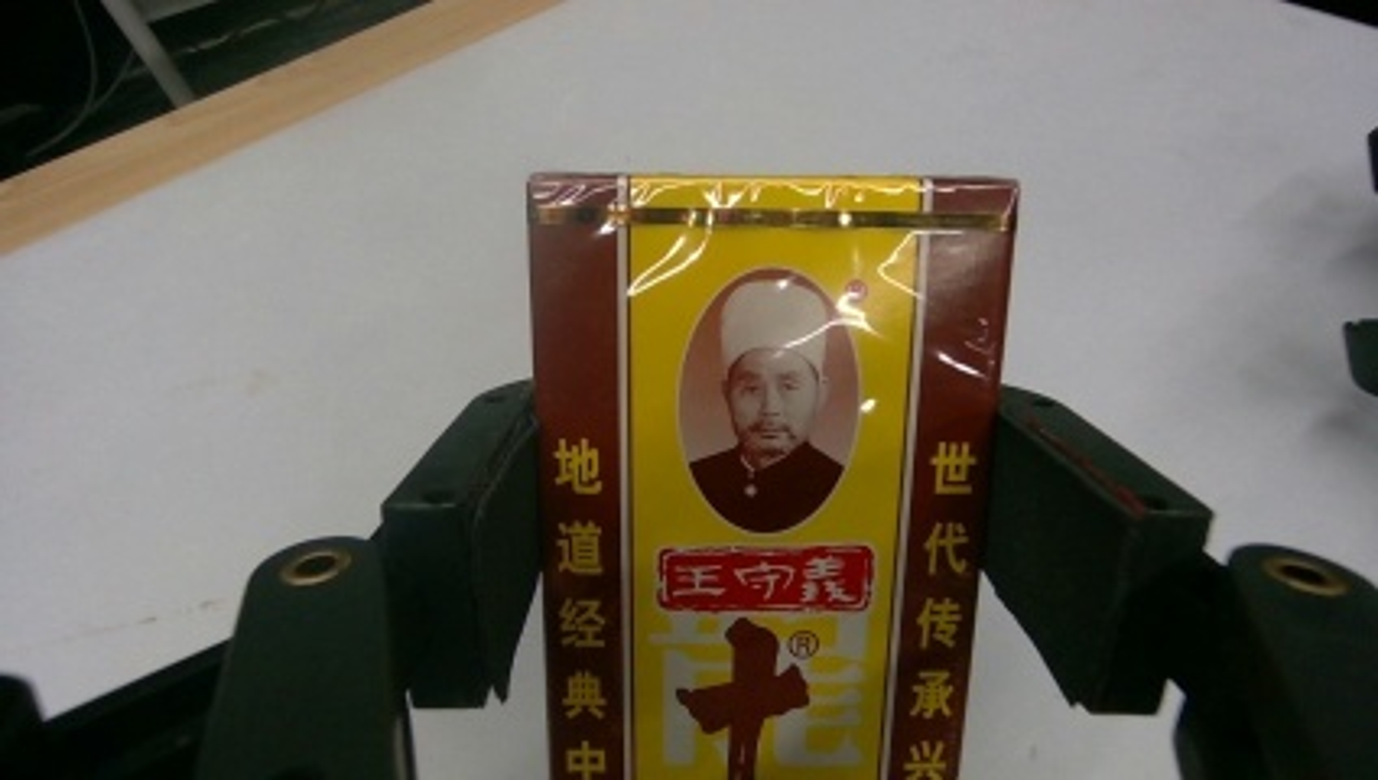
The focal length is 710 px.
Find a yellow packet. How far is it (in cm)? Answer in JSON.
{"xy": [775, 489], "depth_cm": 8.7}
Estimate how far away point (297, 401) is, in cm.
20.7
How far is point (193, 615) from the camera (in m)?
0.17
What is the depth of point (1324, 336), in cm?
20.2
